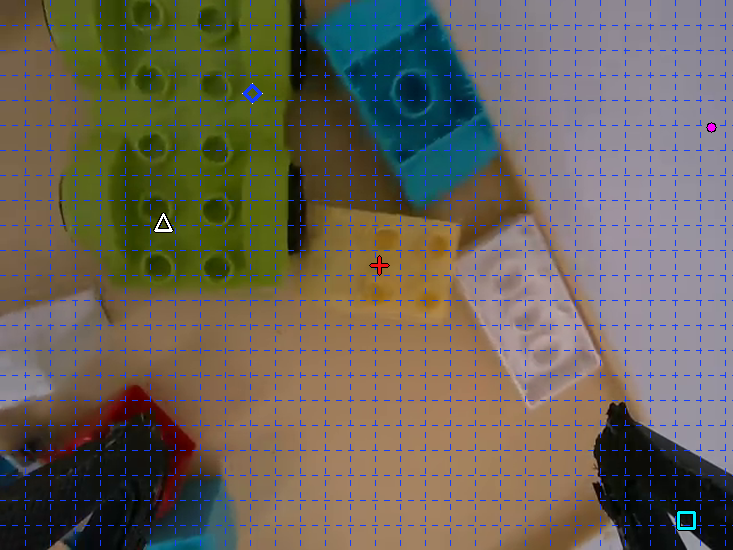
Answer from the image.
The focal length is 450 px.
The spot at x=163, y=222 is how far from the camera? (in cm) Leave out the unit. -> 12.3
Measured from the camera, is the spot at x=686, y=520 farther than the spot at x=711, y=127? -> No.
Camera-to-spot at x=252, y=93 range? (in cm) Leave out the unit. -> 12.0
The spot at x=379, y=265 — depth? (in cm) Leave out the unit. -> 13.5
